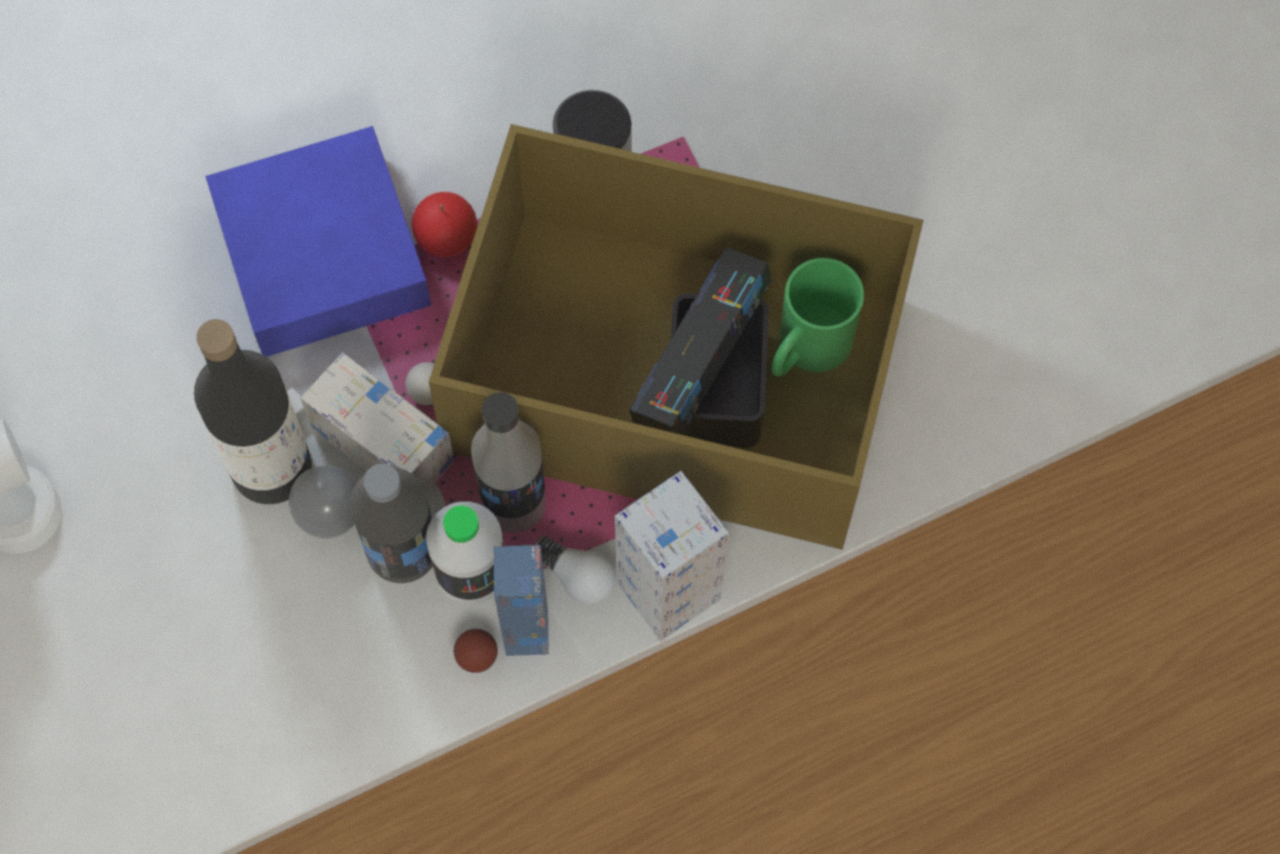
In the real scene, the bottle located at (x=249, y=416) and the ball located at (x=322, y=501) are separated by 0.14 m, point to point.
The image puts the bottle located at (x=249, y=416) at a depth of 1.90 m.
Of the pair the ball located at (x=322, y=501) and the point at (x=537, y=722), the one farther out is the point at (x=537, y=722).
The range from the camera to the box located at (x=701, y=343) is 2.02 m.
The point at (x=489, y=253) and the box located at (x=701, y=343) are 0.21 m apart.
In the real scene, the point at (x=823, y=135) and the point at (x=761, y=605) are separated by 0.81 m, point to point.
The estimated depth of the point at (x=823, y=135) from the camera is 2.22 m.
